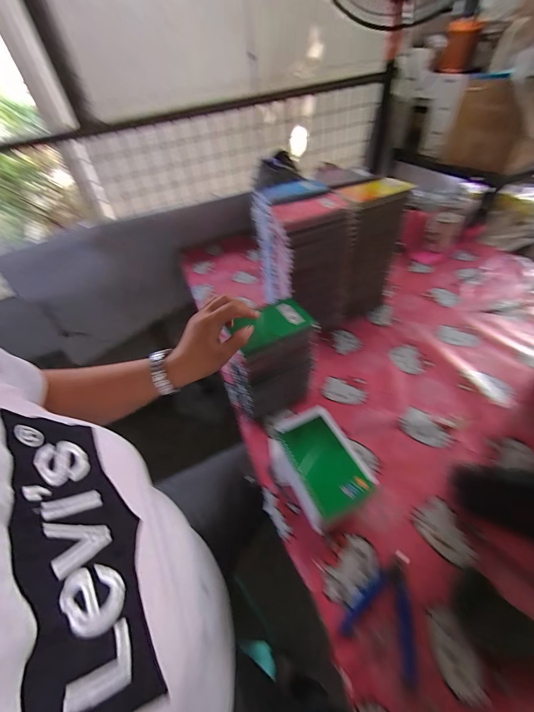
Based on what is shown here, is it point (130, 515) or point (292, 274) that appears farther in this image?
point (292, 274)

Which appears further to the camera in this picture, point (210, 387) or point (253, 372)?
point (210, 387)

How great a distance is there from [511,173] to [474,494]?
3.191 ft

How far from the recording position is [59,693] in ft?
0.482

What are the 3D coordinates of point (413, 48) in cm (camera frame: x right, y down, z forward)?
(45.6, -95.4, 90.9)

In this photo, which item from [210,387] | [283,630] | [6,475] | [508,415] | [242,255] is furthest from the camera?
[210,387]

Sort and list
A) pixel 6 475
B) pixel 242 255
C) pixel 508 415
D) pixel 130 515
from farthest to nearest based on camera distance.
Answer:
pixel 242 255 > pixel 508 415 > pixel 130 515 > pixel 6 475

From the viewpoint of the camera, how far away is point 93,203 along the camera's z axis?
3.065ft

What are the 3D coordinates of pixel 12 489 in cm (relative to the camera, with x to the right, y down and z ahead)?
(-16.5, 8.6, 18.9)

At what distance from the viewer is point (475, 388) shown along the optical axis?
0.566 metres

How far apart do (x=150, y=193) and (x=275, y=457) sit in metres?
0.942

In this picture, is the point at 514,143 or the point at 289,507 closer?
the point at 289,507

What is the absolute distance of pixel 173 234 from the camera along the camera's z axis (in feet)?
3.422

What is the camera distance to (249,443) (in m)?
0.548

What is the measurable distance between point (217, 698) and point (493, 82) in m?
1.356

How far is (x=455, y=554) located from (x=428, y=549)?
0.111ft

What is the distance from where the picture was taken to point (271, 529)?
51.7cm

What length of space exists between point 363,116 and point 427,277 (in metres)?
0.719

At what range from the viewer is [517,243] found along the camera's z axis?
103.4cm

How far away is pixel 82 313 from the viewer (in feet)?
3.485

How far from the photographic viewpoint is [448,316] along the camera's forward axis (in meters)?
0.718

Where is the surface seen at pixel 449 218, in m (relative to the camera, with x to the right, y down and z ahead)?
(0.550, -0.417, 0.885)

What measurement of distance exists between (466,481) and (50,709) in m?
0.523
